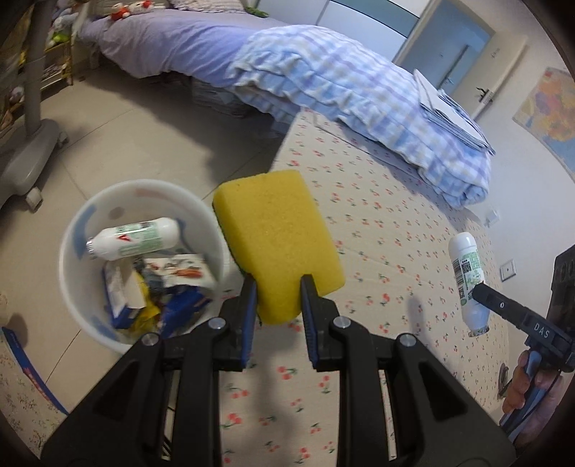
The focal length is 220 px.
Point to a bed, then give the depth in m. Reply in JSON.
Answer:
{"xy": [377, 252], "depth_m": 0.277}

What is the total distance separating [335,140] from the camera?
0.395 metres

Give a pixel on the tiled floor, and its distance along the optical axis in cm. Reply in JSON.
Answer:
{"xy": [119, 144], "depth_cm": 58.7}

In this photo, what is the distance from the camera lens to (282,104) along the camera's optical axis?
49.3 cm

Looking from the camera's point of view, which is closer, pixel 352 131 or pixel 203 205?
pixel 203 205

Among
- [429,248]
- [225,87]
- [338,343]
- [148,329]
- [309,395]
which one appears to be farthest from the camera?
[225,87]

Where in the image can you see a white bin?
(77, 230)

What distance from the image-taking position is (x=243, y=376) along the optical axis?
149 millimetres

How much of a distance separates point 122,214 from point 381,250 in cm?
34.7

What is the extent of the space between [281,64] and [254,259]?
437 mm

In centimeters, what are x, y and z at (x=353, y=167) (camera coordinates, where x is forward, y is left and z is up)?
(36.6, -13.3, 10.4)

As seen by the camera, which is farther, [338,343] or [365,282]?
[365,282]

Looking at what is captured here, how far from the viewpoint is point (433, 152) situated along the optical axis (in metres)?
0.367

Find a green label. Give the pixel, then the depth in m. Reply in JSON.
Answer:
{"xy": [135, 239], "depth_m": 0.207}

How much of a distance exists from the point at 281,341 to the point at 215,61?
696 millimetres

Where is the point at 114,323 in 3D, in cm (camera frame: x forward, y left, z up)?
(18.8, 19.3, -11.4)

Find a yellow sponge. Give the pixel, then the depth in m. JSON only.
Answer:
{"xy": [277, 241], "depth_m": 0.121}

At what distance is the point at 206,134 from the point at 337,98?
1.764 feet

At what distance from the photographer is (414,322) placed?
23.6 centimetres

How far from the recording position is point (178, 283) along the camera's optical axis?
0.177 m

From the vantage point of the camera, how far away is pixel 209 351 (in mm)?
62

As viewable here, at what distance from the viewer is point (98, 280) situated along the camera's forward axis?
0.213m
